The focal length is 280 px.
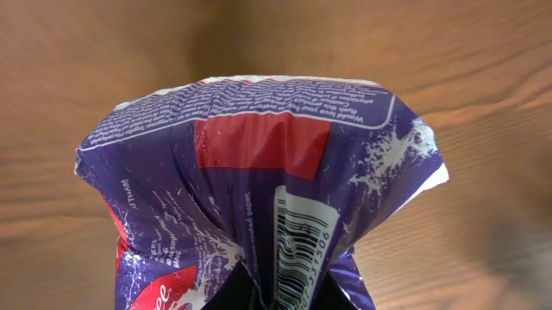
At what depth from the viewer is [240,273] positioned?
0.068 m

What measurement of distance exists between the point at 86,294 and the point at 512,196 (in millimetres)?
449

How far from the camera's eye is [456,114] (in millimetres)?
296

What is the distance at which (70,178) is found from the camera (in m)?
0.248

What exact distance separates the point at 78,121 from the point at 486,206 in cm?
42.0

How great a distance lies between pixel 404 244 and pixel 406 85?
166 millimetres

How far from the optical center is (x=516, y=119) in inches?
12.03

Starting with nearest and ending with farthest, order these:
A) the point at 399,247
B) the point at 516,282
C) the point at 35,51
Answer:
the point at 35,51 → the point at 399,247 → the point at 516,282

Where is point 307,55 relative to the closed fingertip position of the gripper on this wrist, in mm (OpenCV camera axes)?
(29, -131, 177)

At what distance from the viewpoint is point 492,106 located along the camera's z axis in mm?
301

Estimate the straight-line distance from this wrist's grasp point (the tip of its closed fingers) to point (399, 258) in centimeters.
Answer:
24.9

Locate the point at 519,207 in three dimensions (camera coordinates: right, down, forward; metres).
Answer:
(0.271, 0.059, 0.311)

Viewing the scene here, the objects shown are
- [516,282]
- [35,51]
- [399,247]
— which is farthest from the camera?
[516,282]

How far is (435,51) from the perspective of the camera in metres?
0.289

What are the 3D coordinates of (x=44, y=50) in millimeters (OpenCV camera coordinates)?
(-203, -92, 241)

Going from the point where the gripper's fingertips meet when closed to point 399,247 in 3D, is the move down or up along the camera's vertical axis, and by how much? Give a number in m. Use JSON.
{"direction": "down", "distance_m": 0.064}

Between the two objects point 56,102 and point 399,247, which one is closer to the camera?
point 56,102

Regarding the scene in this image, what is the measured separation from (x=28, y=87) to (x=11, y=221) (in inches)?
4.68

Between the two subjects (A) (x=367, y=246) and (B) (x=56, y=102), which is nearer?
(B) (x=56, y=102)

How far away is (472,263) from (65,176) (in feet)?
1.381

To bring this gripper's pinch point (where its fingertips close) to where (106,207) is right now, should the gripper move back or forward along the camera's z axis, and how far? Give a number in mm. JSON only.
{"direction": "forward", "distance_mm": 159}

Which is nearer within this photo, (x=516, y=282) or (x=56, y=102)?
(x=56, y=102)

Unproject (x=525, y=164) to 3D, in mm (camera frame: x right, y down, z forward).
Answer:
(277, 10, 310)

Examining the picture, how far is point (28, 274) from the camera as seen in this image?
247mm

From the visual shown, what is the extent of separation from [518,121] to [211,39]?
33.8 cm

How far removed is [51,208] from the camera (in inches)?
9.75

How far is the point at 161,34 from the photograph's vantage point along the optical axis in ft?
0.831
